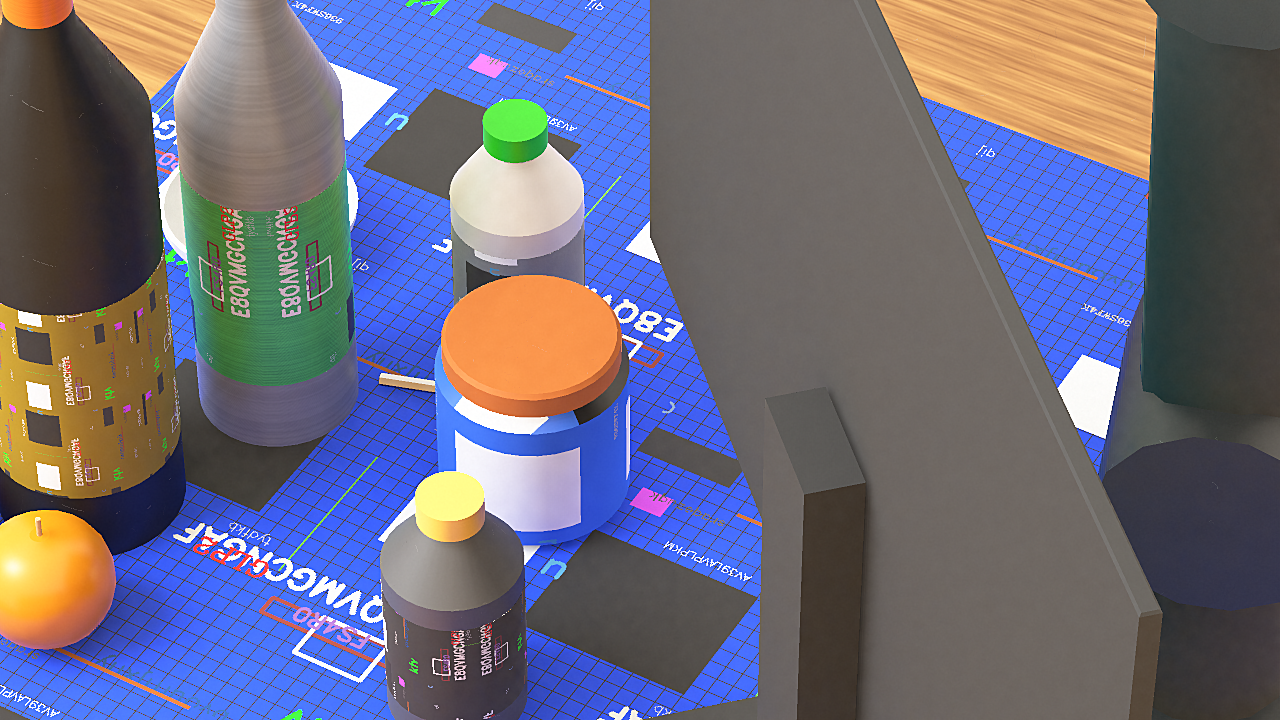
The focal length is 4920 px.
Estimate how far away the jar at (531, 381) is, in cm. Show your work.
Actual size: about 12.4 cm
Opposite edges: (531, 275), (531, 545)
Size in the image = 545 - 275 = 270 px
Depth = focal length * actual size / size in the image = 4920 * 12.4 / 270 = 226.0 cm
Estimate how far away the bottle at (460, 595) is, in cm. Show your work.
Actual size: about 6.2 cm
Opposite edges: (382, 597), (525, 594)
Size in the image = sqrt((525 - 382)^2 + (597 - 594)^2) = 143 px
Depth = focal length * actual size / size in the image = 4920 * 6.2 / 143 = 213.3 cm
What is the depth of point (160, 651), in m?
2.227
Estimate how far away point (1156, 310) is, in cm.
200.9
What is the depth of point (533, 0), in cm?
255.4
